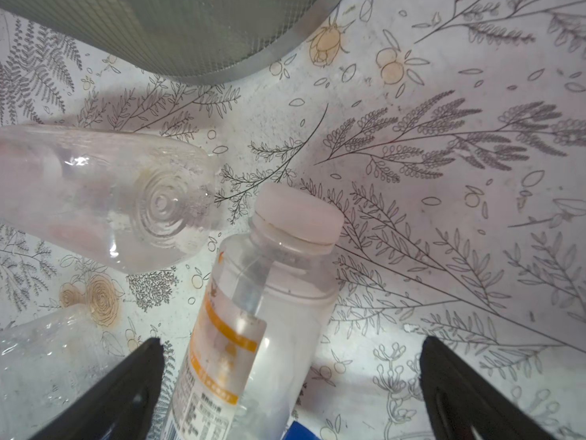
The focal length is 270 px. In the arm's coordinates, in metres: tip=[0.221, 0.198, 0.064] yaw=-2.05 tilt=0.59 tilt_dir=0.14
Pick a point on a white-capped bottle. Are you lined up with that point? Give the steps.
White-capped bottle: pixel (266, 300)
Where the gripper would land: (331, 302)
Offset right in the picture ≈ -0.012 m
Offset up in the picture ≈ 0.016 m
Picture right, in the arm's axes = (cos(yaw), sin(yaw)) = (cos(-2.05), sin(-2.05)) = (-0.461, -0.887)
Picture up, in the arm's axes = (-sin(yaw), cos(yaw)) = (0.887, -0.461)
Move = offset right × picture right + offset up × picture up = -0.012 × (-0.461, -0.887) + 0.016 × (0.887, -0.461) = (0.020, 0.003) m
Target = tip + move = (0.221, 0.198) + (0.020, 0.003) = (0.241, 0.201) m
Length of the move = √(0.020² + 0.003²) = 0.02022 m
Lined up (within 0.02 m)? 0.02022 ≥ 0.02, so no
